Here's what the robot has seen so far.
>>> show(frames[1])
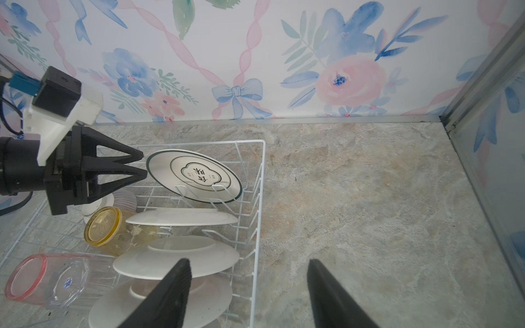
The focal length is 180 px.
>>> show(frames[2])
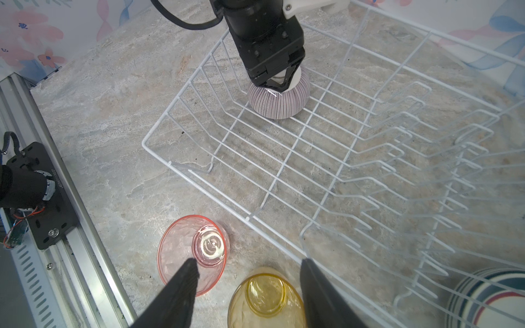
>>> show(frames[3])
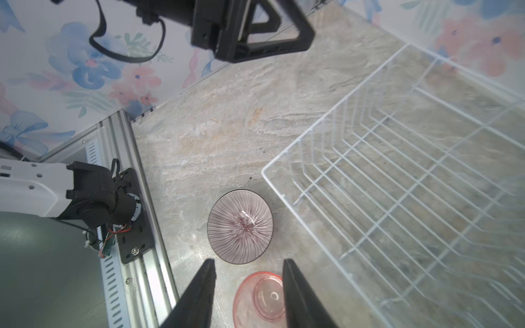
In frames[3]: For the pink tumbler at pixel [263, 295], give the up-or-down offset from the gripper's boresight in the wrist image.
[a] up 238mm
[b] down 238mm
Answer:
[b]
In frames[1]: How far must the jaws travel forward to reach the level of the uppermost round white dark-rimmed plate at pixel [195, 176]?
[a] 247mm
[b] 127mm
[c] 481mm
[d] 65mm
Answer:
[a]
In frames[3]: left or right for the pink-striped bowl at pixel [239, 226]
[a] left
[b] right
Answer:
[a]
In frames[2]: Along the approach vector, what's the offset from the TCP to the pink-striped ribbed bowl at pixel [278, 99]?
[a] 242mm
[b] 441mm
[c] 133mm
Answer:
[a]
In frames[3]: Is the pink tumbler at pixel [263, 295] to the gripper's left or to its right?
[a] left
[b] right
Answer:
[b]
